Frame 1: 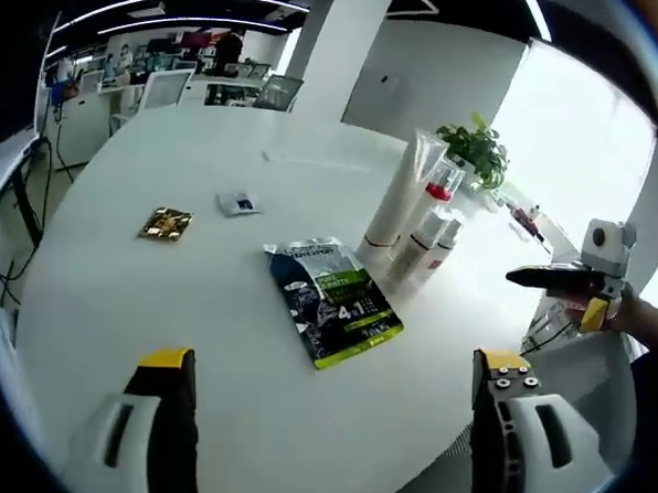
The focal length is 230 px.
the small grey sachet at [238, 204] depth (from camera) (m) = 0.323
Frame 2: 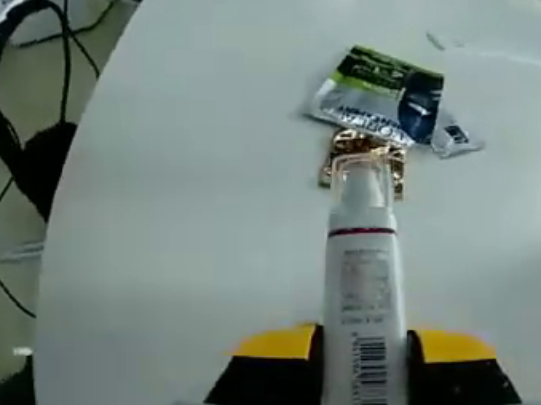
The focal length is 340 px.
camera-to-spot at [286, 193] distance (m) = 0.243
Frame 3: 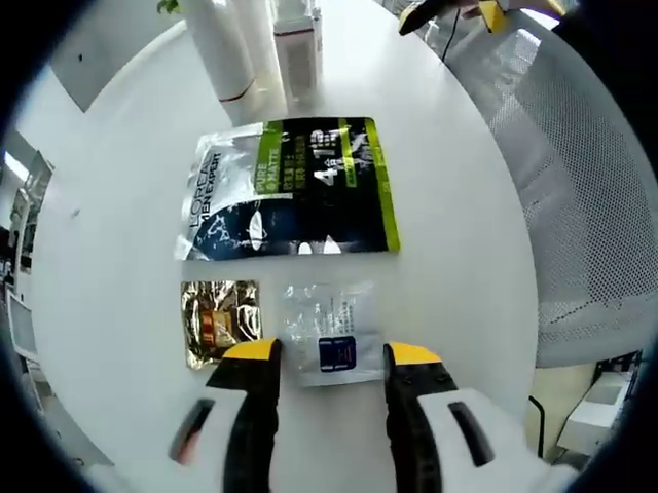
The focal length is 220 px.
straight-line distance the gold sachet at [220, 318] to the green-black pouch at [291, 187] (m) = 0.101
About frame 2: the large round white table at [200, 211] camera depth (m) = 0.235
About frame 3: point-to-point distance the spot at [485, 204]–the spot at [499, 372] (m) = 0.142
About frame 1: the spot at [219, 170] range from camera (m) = 0.388
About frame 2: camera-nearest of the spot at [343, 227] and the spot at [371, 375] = spot at [371, 375]
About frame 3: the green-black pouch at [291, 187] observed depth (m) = 0.143
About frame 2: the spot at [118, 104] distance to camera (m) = 0.306
